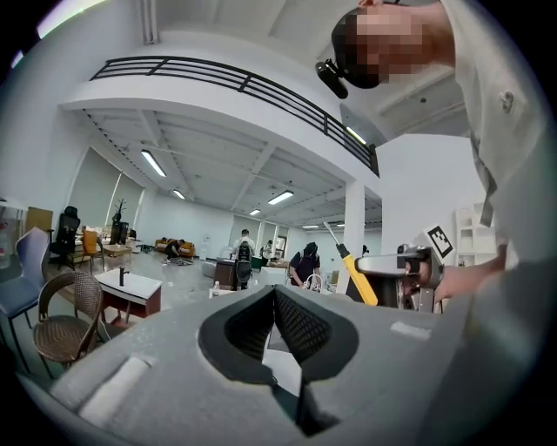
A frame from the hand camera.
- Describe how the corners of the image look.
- Dark, with fisheye vignetting
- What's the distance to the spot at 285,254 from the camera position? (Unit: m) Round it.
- 5.4 meters
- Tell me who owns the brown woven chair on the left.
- Can't tell from the photo
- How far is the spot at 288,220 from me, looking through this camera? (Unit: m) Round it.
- 5.5 meters
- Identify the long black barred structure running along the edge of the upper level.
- It is a railing along a balcony or mezzanine.
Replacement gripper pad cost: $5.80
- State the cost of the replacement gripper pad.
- $5.80
